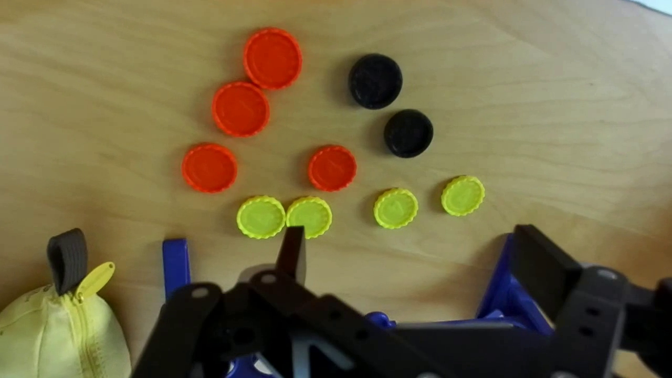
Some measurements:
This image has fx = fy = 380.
Q: Moving a pointer leftward across the image, is the yellow disc seen at (x=395, y=208) reached after the yellow pouch seen at (x=61, y=336)?
A: no
B: yes
A: A
Q: Filling the blank in 'the yellow pouch seen at (x=61, y=336) is to the ___ of the yellow disc seen at (x=395, y=208)', which word makes it true, left or right?
A: right
B: left
A: B
